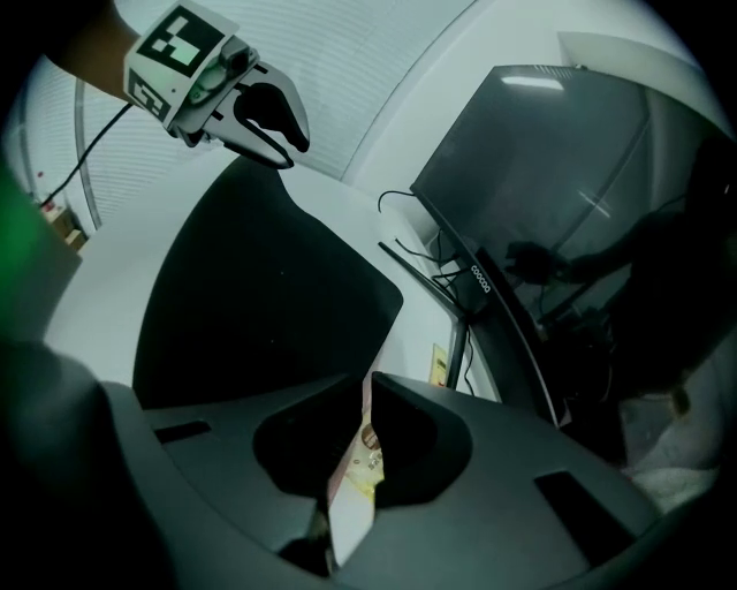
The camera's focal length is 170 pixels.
[request] The spot at <487, 357> — depth? Reply in plain English.
[reply] I'd estimate 272 mm.
[request] distance camera the spot at <299, 304>
Reply in plain English.
[reply] It's 172 mm away.
[request] When you look at this picture and think about how far things are from the camera, which would you say is nearer, the spot at <502, 198> or the spot at <424, 189>? Reply in plain English.
[reply] The spot at <502, 198>, by the look of it.
[request] Of the spot at <218, 256> and the spot at <258, 201>, which is a longer way from the camera? Reply in plain English.
[reply] The spot at <258, 201> is more distant.
[request] Along the viewing direction, how far away is the spot at <491, 152>? Reply in plain English.
[reply] I'd estimate 201 mm.
[request] Work out how far the spot at <487, 357> is from the spot at <258, 201>. Reply in plain English.
[reply] They're about 472 mm apart.
[request] What is the distance between the spot at <218, 256> and the spot at <299, 304>, measured point to point? Reply in plain English.
[reply] They're about 104 mm apart.
